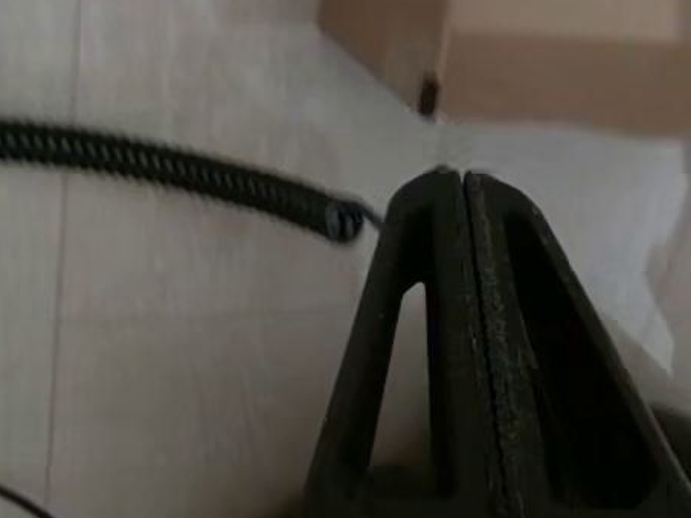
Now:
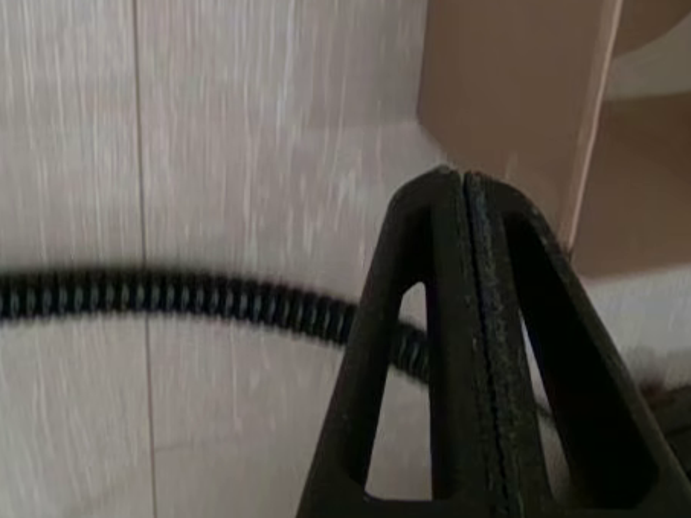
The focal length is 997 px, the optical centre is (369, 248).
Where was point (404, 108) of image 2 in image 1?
[308, 14]
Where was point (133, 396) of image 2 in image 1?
[46, 264]
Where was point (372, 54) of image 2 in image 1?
out of view
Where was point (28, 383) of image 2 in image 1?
out of view
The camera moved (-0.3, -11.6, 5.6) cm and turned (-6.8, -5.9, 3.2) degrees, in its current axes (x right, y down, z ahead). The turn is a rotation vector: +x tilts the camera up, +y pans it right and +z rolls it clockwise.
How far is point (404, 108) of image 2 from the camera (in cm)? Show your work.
Match in image 1: (308, 14)
Lens distortion: small
With the camera's turn undone = (308, 14) rotated by (6.8, 5.9, -3.2) degrees = (394, -114)
Disparity in y = -114 - 108 = -222 px
Pixels from centre = -114 - 248 = -362 px
Depth = (focal length * move down - pixels from centre * move ahead) / disparity = (997 * (-11.6) - (-362) * 5.6) / (-222) = (-11565.2 - (-2027.2)) / (-222) = -9538 / (-222) = 43.0 cm
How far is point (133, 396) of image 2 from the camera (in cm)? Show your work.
Match in image 1: (46, 264)
Lens distortion: small
With the camera's turn undone = (46, 264) rotated by (6.8, 5.9, -3.2) degrees = (153, 161)
Disparity in y = 161 - 396 = -235 px
Pixels from centre = 161 - 248 = -87 px
Depth = (focal length * move down - pixels from centre * move ahead) / disparity = (997 * (-11.6) - (-87) * 5.6) / (-235) = (-11565.2 - (-487.2)) / (-235) = -11078 / (-235) = 47.1 cm
